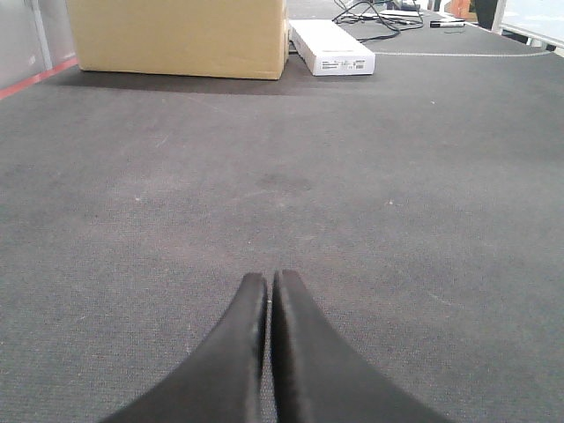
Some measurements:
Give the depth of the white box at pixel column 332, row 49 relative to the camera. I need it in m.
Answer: 1.038 meters
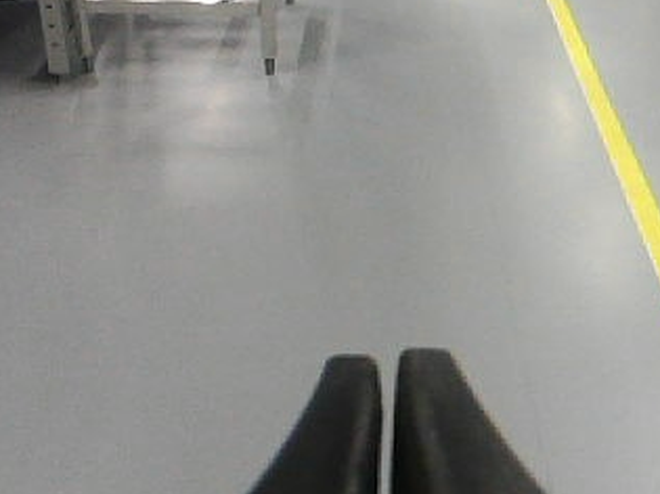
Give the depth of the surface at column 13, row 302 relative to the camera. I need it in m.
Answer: 1.783 meters
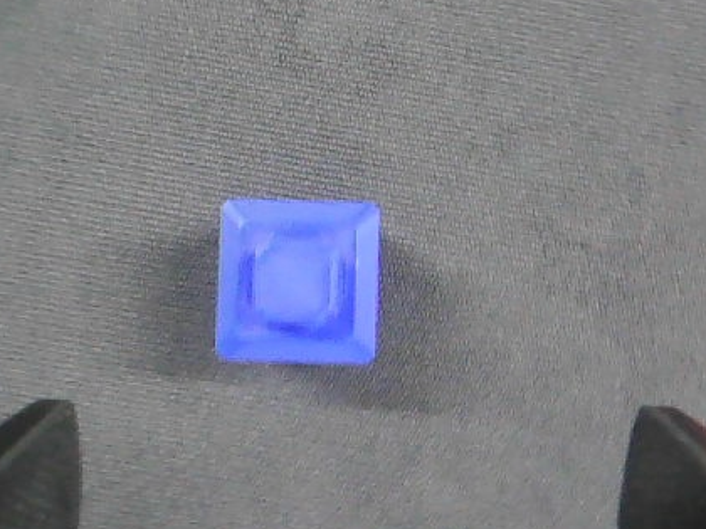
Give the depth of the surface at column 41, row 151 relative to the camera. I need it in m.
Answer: 0.303 meters
